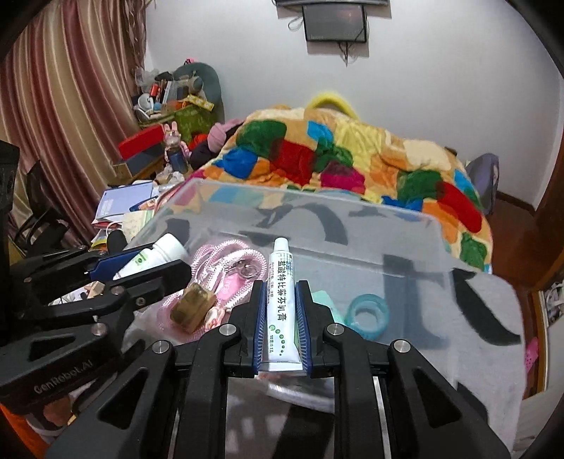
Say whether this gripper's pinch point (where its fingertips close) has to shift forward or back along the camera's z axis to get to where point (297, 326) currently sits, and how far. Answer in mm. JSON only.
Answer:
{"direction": "back", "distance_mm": 32}

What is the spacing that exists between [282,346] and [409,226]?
15.3 cm

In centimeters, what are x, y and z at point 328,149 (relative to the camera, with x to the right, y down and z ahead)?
(16.5, -27.2, 64.6)

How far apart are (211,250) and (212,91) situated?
1674 millimetres

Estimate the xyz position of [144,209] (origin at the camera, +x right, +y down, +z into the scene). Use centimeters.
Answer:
(-47.5, -8.8, 67.8)

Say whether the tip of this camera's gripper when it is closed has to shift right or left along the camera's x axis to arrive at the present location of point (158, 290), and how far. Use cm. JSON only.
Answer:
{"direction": "left", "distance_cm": 6.1}

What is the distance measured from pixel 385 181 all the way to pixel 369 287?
1.710ft

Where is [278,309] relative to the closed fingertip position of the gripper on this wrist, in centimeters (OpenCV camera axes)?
(0.0, 0.2, -2.3)

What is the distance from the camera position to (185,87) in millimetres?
1311

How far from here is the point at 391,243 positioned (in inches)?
7.62

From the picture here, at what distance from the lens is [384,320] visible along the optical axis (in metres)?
0.153

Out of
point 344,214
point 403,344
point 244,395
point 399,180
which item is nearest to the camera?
point 403,344

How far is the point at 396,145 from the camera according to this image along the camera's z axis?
1.998ft

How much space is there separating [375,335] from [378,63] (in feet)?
5.119

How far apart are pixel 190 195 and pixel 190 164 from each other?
0.854 metres

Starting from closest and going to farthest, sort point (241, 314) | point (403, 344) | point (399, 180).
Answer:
1. point (403, 344)
2. point (241, 314)
3. point (399, 180)

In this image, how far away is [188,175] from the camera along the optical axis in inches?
38.72

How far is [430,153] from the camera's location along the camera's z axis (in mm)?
555

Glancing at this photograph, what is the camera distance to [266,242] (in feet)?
0.820

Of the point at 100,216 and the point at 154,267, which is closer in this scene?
the point at 154,267

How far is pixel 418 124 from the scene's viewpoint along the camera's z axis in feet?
3.800

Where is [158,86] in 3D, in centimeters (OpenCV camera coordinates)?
(-101.8, -127.4, 134.8)

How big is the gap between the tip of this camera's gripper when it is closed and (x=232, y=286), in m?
0.069

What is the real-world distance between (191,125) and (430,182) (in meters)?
1.542

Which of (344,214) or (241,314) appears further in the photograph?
(344,214)

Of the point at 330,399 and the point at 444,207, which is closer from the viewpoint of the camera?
the point at 330,399

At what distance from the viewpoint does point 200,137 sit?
1.095m
